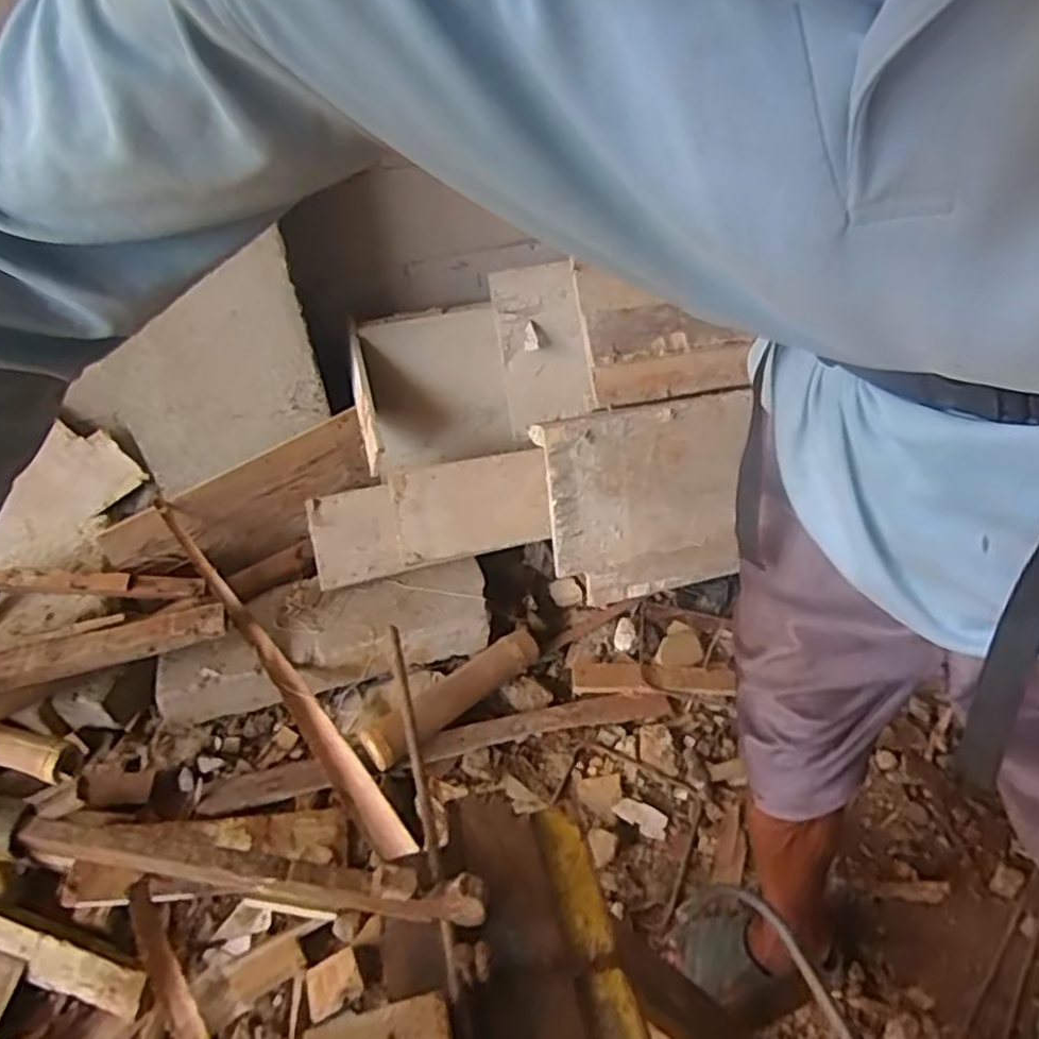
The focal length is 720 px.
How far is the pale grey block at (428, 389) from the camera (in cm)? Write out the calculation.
Endpoints: (353, 400), (505, 369)
Real size ~ 31.0 cm
Apparent size = sqrt((505 - 353)**2 + (400 - 369)**2) = 155 px
Depth = focal length * real size / apparent size = 720 * 31.0 / 155 = 144.0 cm
